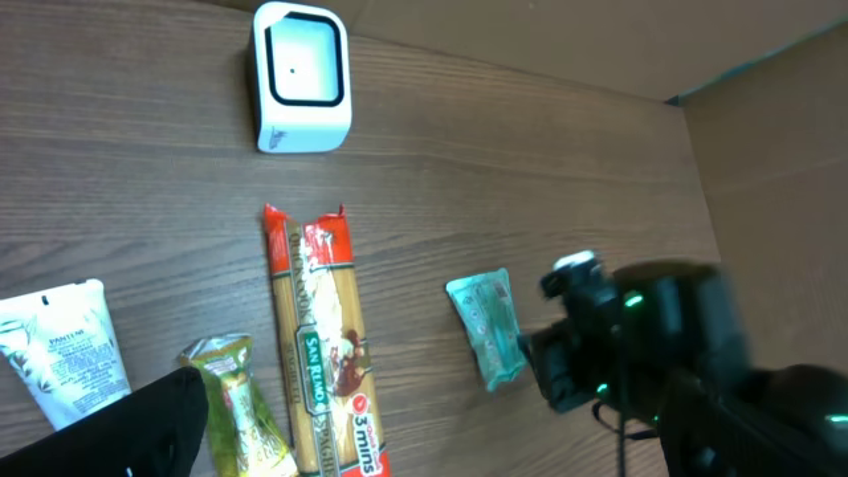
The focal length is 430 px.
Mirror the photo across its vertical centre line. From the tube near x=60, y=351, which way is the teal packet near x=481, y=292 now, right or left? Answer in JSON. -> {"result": "left"}
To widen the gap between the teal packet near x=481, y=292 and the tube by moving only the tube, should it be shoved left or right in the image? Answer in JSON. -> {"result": "left"}
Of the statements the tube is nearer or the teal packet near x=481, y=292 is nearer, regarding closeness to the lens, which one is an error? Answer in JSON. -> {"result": "the teal packet is nearer"}
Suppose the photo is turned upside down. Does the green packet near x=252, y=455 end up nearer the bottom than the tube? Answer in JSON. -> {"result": "no"}
